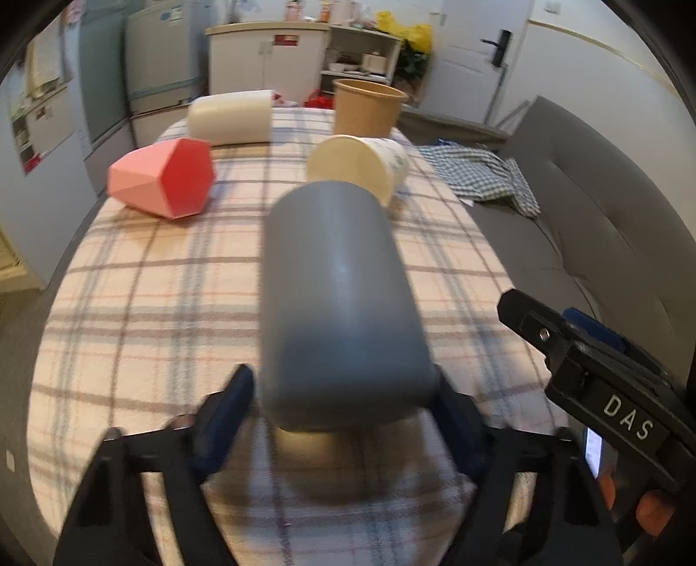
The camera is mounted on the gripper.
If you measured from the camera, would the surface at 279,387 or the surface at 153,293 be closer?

the surface at 279,387

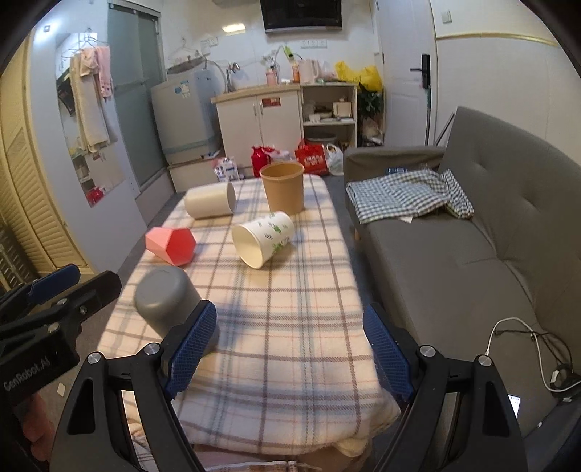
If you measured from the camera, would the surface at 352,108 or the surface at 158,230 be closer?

the surface at 158,230

